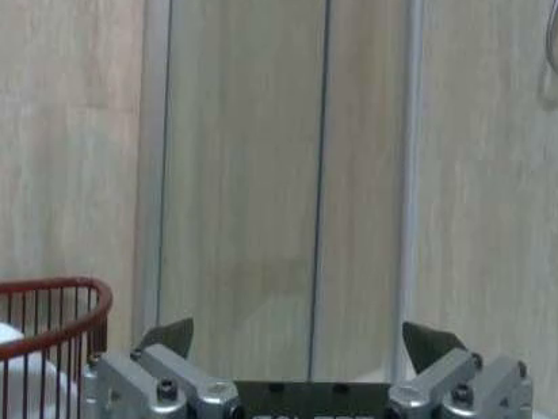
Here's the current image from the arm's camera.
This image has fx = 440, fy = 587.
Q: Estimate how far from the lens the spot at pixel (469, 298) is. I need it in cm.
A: 113.9
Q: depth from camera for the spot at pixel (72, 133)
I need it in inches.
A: 26.3
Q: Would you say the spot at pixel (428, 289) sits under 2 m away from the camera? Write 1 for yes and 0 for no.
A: 1
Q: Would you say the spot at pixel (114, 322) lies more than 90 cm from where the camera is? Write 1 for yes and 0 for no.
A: 0
